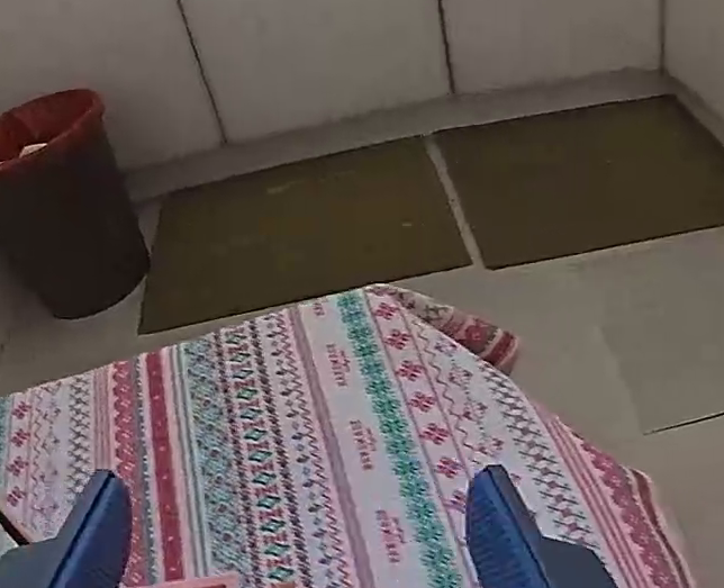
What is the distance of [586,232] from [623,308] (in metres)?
0.165

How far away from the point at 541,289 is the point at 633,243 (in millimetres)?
167

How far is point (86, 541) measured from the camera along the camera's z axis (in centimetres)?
9.5

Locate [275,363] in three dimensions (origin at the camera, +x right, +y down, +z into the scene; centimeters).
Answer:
(-6.3, 5.1, 50.8)

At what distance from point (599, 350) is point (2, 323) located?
90.2 centimetres

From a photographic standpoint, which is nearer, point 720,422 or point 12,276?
point 720,422

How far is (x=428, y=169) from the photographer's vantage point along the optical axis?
1166mm

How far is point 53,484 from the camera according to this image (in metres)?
0.462

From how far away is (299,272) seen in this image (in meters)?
1.023

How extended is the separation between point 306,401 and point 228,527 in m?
0.106

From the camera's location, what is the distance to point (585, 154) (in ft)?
3.646

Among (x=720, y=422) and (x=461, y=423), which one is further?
(x=720, y=422)

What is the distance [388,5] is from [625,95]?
0.483m

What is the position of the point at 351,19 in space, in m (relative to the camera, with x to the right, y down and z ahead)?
(-0.011, -0.439, 1.053)

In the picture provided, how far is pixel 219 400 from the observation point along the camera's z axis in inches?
19.32

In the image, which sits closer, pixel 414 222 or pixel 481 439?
pixel 481 439

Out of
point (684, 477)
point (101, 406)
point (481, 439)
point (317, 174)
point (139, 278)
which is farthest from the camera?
point (317, 174)

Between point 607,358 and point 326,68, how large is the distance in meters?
0.648

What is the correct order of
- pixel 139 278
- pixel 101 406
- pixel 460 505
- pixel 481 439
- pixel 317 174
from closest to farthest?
pixel 460 505, pixel 481 439, pixel 101 406, pixel 139 278, pixel 317 174

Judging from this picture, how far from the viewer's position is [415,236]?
3.395 feet

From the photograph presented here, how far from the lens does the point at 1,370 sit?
98.2 centimetres

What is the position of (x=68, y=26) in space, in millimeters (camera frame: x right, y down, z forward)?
(-466, -438, 990)

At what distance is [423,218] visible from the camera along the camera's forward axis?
107.0 centimetres
